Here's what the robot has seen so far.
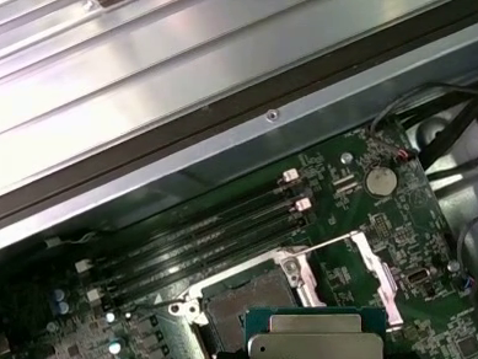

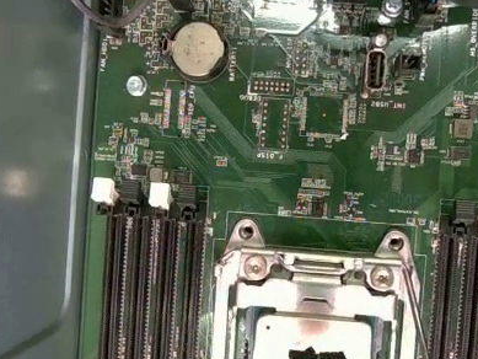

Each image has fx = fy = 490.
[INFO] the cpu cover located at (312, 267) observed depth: 17.5cm
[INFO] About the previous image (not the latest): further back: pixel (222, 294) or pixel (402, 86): pixel (222, 294)
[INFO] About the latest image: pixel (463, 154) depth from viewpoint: 17.2cm
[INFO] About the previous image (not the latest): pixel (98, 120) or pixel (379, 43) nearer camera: pixel (379, 43)
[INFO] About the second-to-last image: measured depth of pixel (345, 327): 15.2cm
